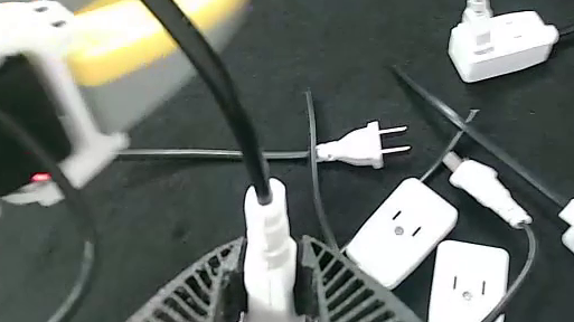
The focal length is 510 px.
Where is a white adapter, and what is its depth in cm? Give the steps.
Pixel: (414, 218)
Endpoints: (376, 210), (427, 255)
Size in pixels = sqrt((427 - 376)^2 + (255 - 210)^2) = 68 px
Physical size: about 3.1 cm
Depth = focal length * physical size / size in pixels = 510 * 3.1 / 68 = 23.2 cm
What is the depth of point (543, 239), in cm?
24.2
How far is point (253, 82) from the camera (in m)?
0.317
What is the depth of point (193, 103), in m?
0.317
